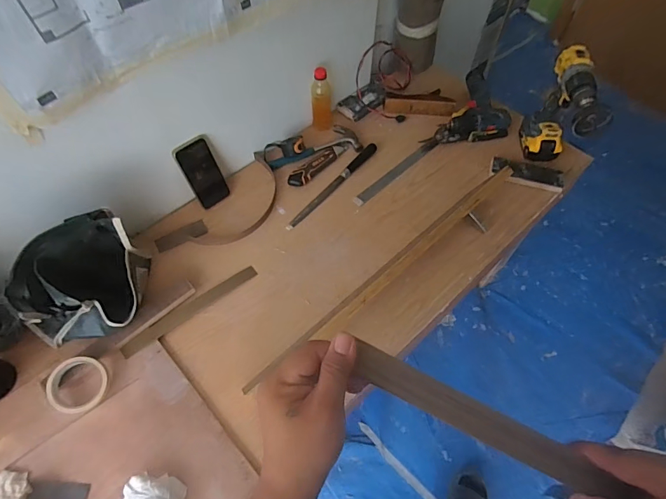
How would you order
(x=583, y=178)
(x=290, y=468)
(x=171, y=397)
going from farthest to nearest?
(x=583, y=178) → (x=171, y=397) → (x=290, y=468)

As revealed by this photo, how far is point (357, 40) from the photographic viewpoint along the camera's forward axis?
1034 mm

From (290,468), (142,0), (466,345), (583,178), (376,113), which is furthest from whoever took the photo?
(583,178)

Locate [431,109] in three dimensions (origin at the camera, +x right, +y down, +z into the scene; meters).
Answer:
(0.275, -0.393, 1.148)

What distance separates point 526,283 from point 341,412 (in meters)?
1.452

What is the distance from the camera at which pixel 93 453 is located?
2.356 feet

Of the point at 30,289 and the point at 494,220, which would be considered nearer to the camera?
the point at 30,289

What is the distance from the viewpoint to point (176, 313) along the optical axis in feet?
2.778

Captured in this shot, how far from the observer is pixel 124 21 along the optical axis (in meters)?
0.642

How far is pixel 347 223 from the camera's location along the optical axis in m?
0.965

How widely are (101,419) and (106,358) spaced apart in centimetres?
10.9

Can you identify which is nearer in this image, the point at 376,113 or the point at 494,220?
the point at 494,220

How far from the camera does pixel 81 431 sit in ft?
2.396

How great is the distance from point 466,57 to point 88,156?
4.775 ft

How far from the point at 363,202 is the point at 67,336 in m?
0.688

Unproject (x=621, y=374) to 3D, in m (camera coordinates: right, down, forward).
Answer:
(0.974, 0.424, 1.383)

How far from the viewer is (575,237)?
5.528 ft

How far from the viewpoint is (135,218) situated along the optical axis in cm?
92.6

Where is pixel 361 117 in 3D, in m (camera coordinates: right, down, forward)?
(0.080, -0.372, 1.154)

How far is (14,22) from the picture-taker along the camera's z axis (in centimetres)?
55.1

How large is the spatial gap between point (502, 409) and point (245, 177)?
1.081 m

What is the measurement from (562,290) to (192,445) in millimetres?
1415

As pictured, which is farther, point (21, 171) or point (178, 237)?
point (178, 237)
